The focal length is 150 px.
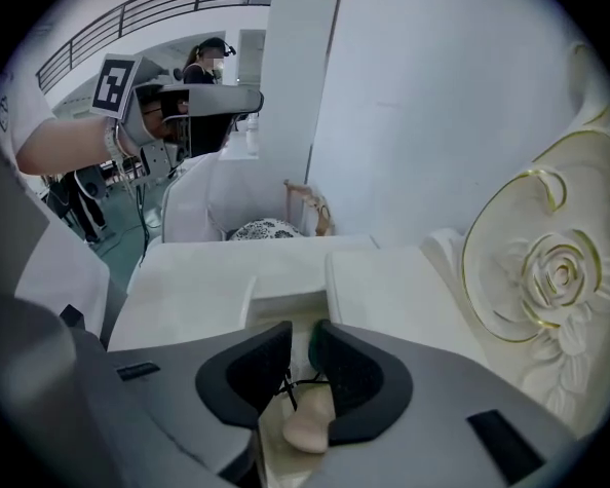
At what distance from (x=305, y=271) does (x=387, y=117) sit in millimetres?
327

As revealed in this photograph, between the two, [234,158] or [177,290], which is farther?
[234,158]

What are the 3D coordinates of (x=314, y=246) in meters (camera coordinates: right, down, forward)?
(0.017, 0.004, 0.272)

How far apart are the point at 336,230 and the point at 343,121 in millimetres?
338

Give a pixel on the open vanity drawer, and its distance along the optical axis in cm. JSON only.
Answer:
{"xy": [282, 300], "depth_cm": 13.9}

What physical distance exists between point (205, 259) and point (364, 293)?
0.235m

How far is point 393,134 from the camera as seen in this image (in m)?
0.224

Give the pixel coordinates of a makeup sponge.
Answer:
(309, 429)

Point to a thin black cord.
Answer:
(290,389)

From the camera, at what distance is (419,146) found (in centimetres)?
18.2

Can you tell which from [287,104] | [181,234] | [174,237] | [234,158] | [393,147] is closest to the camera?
[393,147]

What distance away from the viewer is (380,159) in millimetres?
272

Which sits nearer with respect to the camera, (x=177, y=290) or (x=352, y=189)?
(x=177, y=290)

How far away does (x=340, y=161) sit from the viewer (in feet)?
1.418

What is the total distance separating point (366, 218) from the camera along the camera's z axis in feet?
1.124

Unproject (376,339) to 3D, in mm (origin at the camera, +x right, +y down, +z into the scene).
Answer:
(41, 55, 77)

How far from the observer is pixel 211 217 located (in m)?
0.691

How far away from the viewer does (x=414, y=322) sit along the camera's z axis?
0.105 m

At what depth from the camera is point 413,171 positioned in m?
0.203

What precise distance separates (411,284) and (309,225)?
2.073ft
